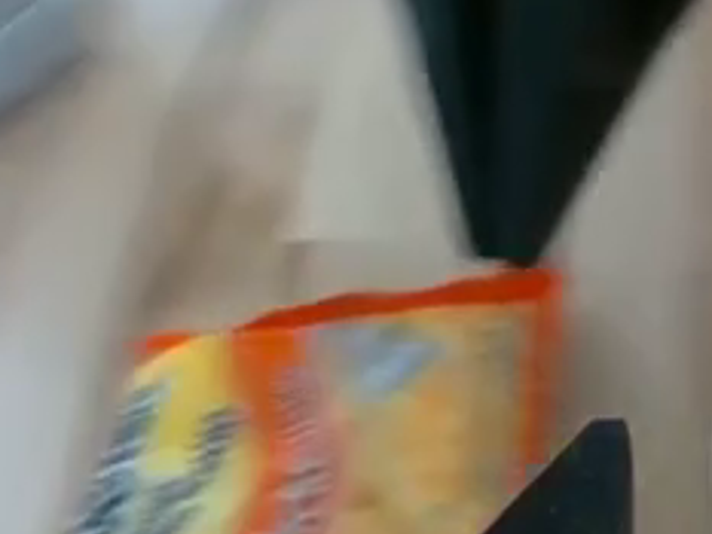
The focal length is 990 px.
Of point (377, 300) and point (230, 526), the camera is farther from point (377, 300).
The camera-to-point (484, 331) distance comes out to 9.1 in.
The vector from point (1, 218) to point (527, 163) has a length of 9.6 in.
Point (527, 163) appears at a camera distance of 6.2 in.
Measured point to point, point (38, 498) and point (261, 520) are 3.7 in apart.
